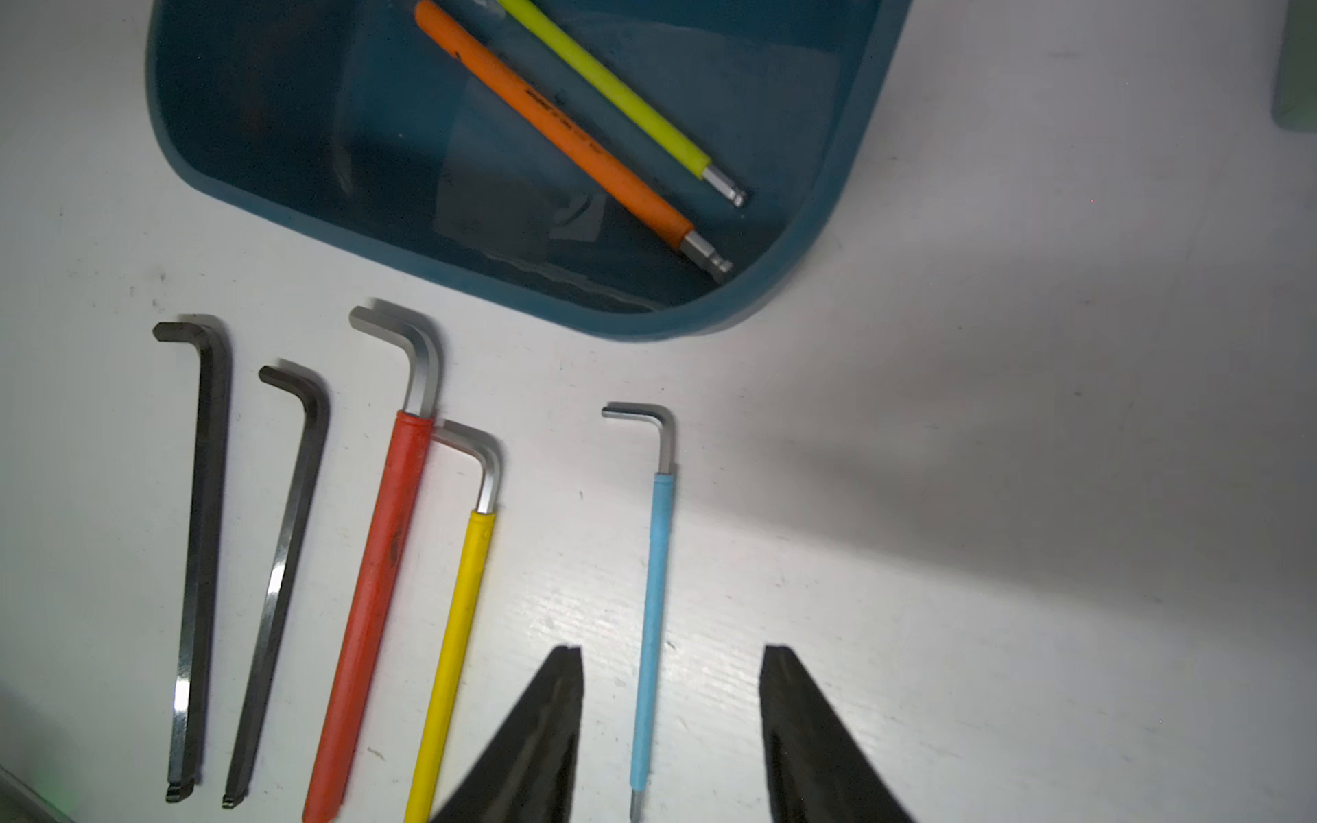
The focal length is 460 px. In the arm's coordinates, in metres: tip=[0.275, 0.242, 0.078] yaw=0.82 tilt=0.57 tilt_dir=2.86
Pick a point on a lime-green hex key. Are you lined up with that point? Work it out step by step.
Lime-green hex key: at (614, 90)
Going straight down, the gripper lands at: (721, 566)
Error right in the picture ≈ -0.039 m
Error up in the picture ≈ 0.166 m
Picture right, in the arm's axes = (cos(yaw), sin(yaw)) = (cos(0.82), sin(0.82)) = (0.682, 0.731)
Picture up, in the arm's axes = (-sin(yaw), cos(yaw)) = (-0.731, 0.682)
Move = error right × picture right + error up × picture up = -0.039 × (0.682, 0.731) + 0.166 × (-0.731, 0.682) = (-0.148, 0.085) m
Target = tip + move = (0.275, 0.242) + (-0.148, 0.085) = (0.127, 0.327) m
Length of the move = √((-0.148)² + 0.085²) = 0.171 m
Lined up (within 0.02 m)? 0.171 ≥ 0.02, so no
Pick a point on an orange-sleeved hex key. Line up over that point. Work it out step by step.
Orange-sleeved hex key: at (619, 181)
Going straight down, the gripper lands at: (721, 566)
Error right in the picture ≈ -0.035 m
Error up in the picture ≈ 0.131 m
Picture right, in the arm's axes = (cos(yaw), sin(yaw)) = (cos(0.82), sin(0.82)) = (0.682, 0.731)
Picture up, in the arm's axes = (-sin(yaw), cos(yaw)) = (-0.731, 0.682)
Move = error right × picture right + error up × picture up = -0.035 × (0.682, 0.731) + 0.131 × (-0.731, 0.682) = (-0.120, 0.064) m
Target = tip + move = (0.275, 0.242) + (-0.120, 0.064) = (0.155, 0.306) m
Length of the move = √((-0.120)² + 0.064²) = 0.136 m
Already lined up (within 0.02 m)? 0.136 ≥ 0.02, so no
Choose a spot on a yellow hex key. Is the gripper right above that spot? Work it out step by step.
Yellow hex key: at (455, 435)
Going straight down, the gripper lands at: (721, 566)
Error right in the picture ≈ -0.110 m
Error up in the picture ≈ 0.043 m
Picture right, in the arm's axes = (cos(yaw), sin(yaw)) = (cos(0.82), sin(0.82)) = (0.682, 0.731)
Picture up, in the arm's axes = (-sin(yaw), cos(yaw)) = (-0.731, 0.682)
Move = error right × picture right + error up × picture up = -0.110 × (0.682, 0.731) + 0.043 × (-0.731, 0.682) = (-0.106, -0.051) m
Target = tip + move = (0.275, 0.242) + (-0.106, -0.051) = (0.169, 0.191) m
Length of the move = √((-0.106)² + (-0.051)²) = 0.118 m
Lined up (within 0.02 m)? 0.118 ≥ 0.02, so no
